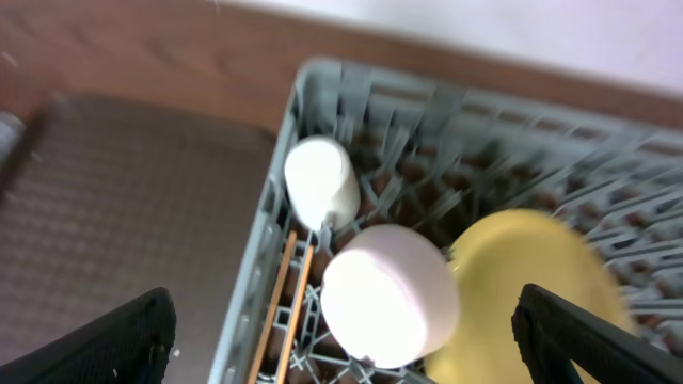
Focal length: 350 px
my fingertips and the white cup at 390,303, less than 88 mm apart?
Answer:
no
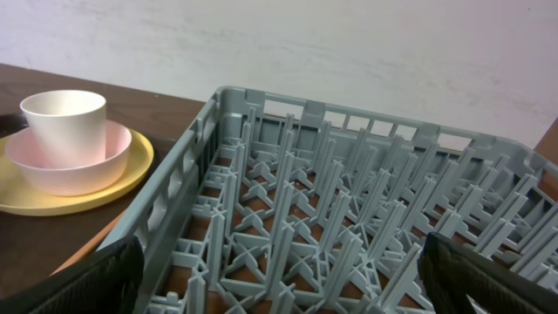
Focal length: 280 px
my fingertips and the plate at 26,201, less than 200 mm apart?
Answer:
no
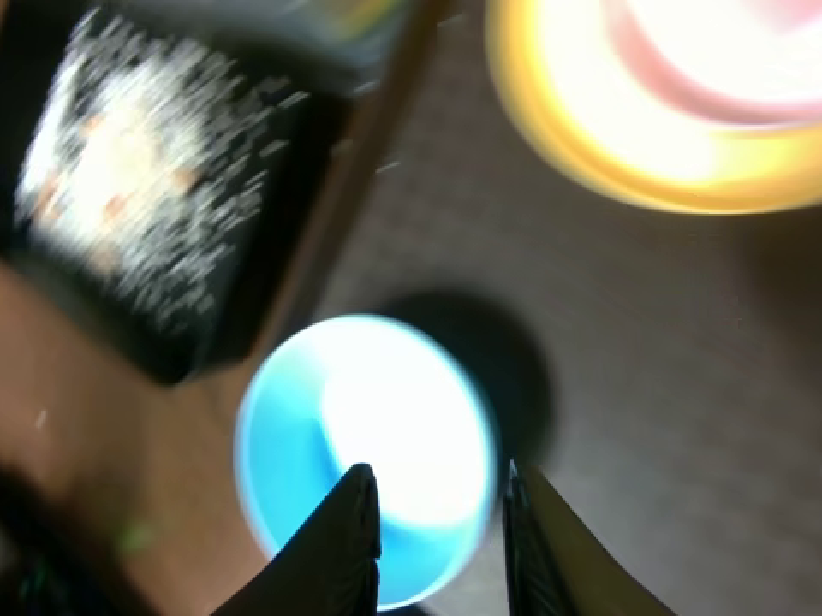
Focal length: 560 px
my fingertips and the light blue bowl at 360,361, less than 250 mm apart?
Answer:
yes
